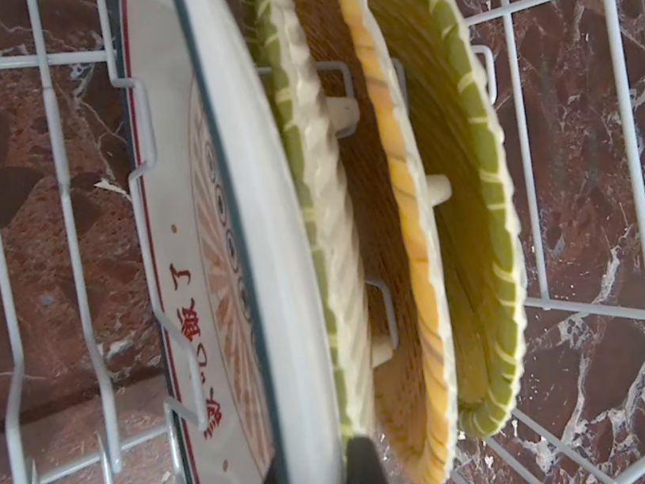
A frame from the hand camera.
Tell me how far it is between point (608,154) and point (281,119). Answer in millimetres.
Looks like 383mm.

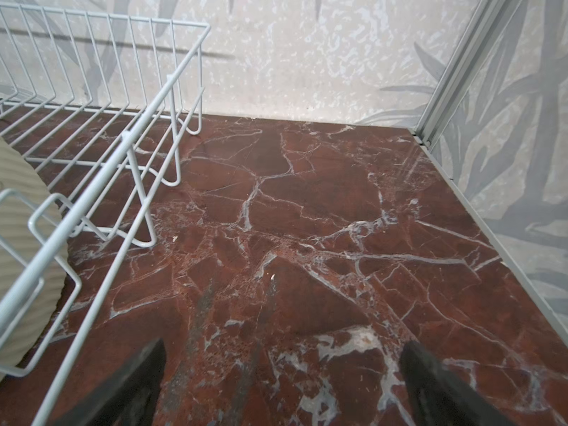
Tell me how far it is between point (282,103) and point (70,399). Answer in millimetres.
Looks like 435mm.

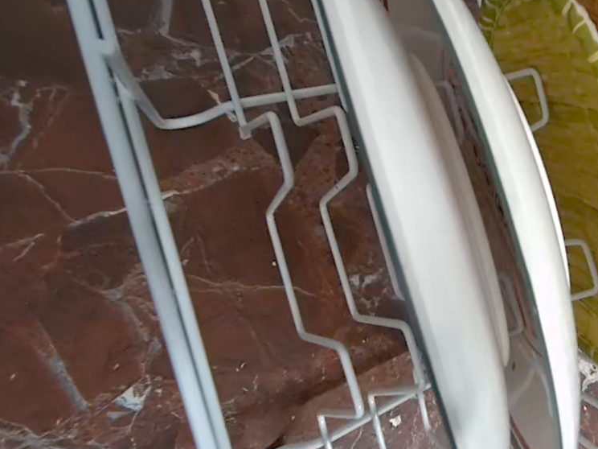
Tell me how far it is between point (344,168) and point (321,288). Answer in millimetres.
Looks like 61mm.

